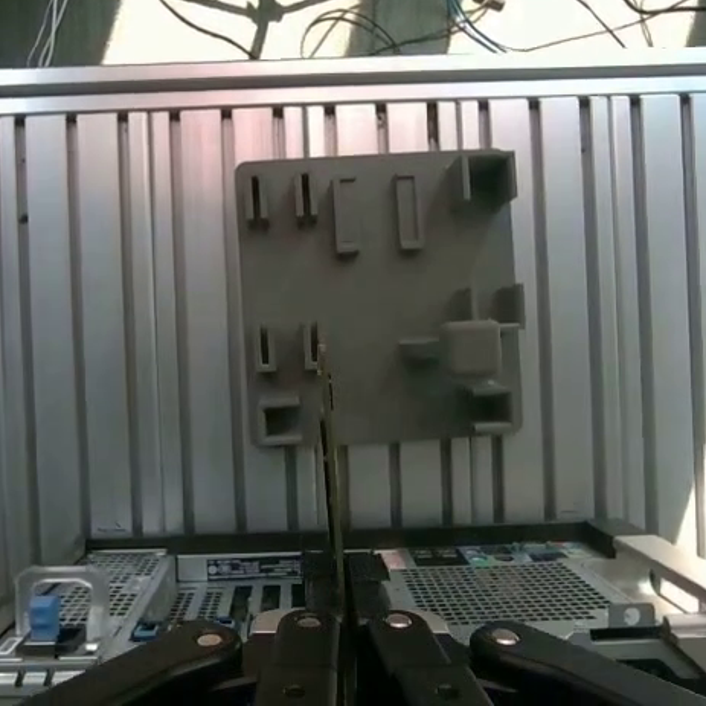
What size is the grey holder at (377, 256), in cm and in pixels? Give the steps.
Real size ~ 21.7 cm
Edge pixels: (375, 155), (390, 442)
Apparent size = sqrt((390 - 375)**2 + (442 - 155)**2) = 287 px
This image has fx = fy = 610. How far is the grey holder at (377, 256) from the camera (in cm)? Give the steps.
Depth = focal length * real size / apparent size = 610 * 21.7 / 287 = 46.1 cm
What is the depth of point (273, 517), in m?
0.461
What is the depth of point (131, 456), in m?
0.461
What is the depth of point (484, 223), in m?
0.457
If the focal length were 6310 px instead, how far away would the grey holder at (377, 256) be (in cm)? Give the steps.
Depth = focal length * real size / apparent size = 6310 * 21.7 / 287 = 477.1 cm
